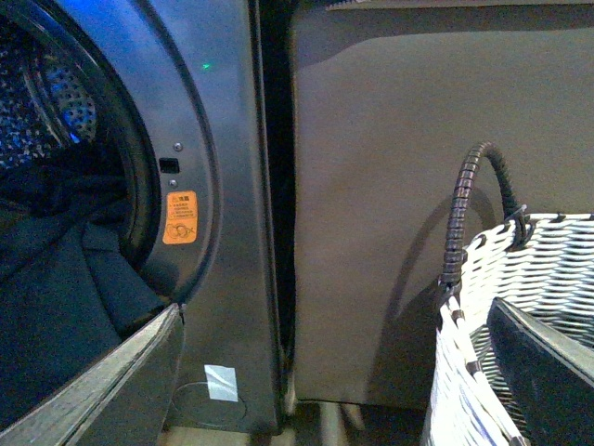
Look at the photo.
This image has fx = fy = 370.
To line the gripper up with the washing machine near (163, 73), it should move 12.1 centimetres left and 2.7 centimetres up.
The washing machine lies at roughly 30.9 centimetres from the camera.
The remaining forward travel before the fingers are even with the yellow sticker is 25.9 centimetres.
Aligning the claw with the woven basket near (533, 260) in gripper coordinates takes 22.0 centimetres right and 13.6 centimetres down.
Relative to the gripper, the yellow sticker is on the left.
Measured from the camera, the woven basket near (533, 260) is 35.6 centimetres away.
